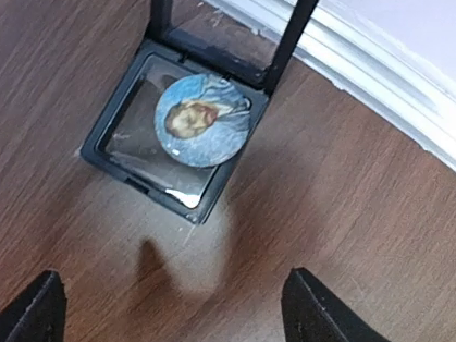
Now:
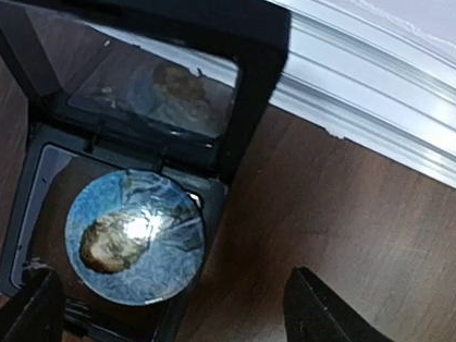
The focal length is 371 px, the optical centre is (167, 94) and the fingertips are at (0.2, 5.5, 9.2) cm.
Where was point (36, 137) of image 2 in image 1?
[144, 48]
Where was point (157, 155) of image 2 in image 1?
[225, 71]
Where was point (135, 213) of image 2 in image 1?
[208, 101]
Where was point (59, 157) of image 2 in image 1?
[157, 64]
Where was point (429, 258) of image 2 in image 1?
[395, 186]
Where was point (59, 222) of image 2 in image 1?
[149, 105]
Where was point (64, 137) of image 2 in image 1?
[165, 51]
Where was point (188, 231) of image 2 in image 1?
[240, 118]
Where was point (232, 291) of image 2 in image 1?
[257, 178]
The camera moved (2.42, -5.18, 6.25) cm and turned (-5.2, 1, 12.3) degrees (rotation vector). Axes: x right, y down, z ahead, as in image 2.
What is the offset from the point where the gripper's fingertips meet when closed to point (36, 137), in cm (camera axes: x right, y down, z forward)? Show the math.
In image 1: (144, 48)
Lens distortion: small
With the camera's turn undone = (144, 48) rotated by (5.2, -1, -12.3) degrees = (124, 20)
Disparity in y = 20 - 137 = -117 px
Pixels from centre = 20 - 94 = -74 px
Depth = (focal length × move down - pixels from centre × move ahead) / disparity = (371 × (-5.18) - (-74) × 6.25) / (-117) = (-1921.78 - (-462.5)) / (-117) = -1459.28 / (-117) = 12.5 cm
Right of the camera ≈ -4.6 cm
Down from the camera ≈ 1.5 cm
From the fingertips = (right, down, depth) - fingertips = (-4.6, 1.5, 12.5) - (0.2, 5.5, 9.2) = (-4.8, -4.0, 3.3) cm
Would the fingertips close on that exact spot? no
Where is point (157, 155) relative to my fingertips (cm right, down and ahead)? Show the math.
In image 1: (225, 71)
Lens distortion: small
With the camera's turn undone = (225, 71) rotated by (5.2, -1, -12.3) degrees = (209, 26)
Disparity in y = 26 - 155 = -129 px
Pixels from centre = 26 - 94 = -68 px
Depth = (focal length × move down - pixels from centre × move ahead) / disparity = (371 × (-5.18) - (-68) × 6.25) / (-129) = (-1921.78 - (-425)) / (-129) = -1496.78 / (-129) = 11.6 cm
Right of the camera = (x - centre x) × depth / focal length = (157 - 167) × 11.6 / 371 = -0.3 cm
Down from the camera = (y - centre y) × depth / focal length = (155 - 94) × 11.6 / 371 = 1.9 cm
From the fingertips = (right, down, depth) - fingertips = (-0.3, 1.9, 11.6) - (0.2, 5.5, 9.2) = (-0.5, -3.6, 2.4) cm
Would the fingertips close on that exact spot? no
